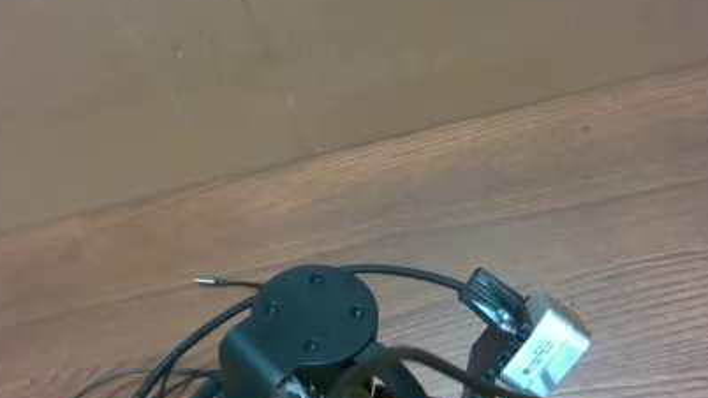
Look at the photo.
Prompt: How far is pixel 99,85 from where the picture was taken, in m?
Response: It's about 0.68 meters away.

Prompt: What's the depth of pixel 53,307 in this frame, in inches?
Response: It's 31 inches away.

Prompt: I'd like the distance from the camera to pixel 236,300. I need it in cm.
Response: Somewhere near 71 centimeters.

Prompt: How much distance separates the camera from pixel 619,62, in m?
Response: It's 0.74 meters away.

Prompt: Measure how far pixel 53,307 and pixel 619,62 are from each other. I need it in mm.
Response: approx 824 millimeters

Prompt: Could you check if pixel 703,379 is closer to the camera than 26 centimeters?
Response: No

